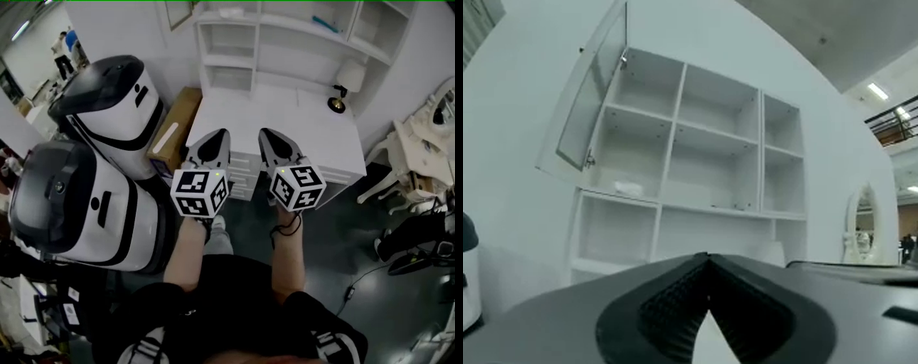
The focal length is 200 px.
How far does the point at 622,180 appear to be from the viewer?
88.0 cm

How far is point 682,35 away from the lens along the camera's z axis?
1.085 meters

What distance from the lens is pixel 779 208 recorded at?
1.004m

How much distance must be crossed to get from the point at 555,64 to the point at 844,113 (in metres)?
2.233

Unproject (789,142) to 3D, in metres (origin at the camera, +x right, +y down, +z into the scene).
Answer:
(0.546, -0.210, 0.980)

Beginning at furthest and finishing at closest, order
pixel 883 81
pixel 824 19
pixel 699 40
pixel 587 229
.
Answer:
pixel 883 81 → pixel 824 19 → pixel 699 40 → pixel 587 229

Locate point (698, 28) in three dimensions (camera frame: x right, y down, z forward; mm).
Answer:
(43, -1091, 1141)

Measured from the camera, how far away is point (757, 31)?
130.6 cm

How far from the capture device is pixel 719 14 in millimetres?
1231

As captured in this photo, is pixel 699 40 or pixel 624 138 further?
pixel 699 40

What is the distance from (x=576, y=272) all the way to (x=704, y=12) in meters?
1.801

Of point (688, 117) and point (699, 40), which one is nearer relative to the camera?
point (688, 117)

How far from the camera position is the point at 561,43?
823 mm

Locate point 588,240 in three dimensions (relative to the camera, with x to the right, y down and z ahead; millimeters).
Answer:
(-432, 257, 792)

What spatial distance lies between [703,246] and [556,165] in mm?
730

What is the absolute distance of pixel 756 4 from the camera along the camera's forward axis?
112.85 inches

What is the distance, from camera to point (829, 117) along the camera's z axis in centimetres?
133.5

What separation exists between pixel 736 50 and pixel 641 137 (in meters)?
0.959

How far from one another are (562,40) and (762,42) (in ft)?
4.749

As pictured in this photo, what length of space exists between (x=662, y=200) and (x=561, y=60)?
2.994 feet

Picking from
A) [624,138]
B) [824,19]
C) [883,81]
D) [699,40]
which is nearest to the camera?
[624,138]

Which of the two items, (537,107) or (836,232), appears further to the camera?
(836,232)

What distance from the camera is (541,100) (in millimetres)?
781
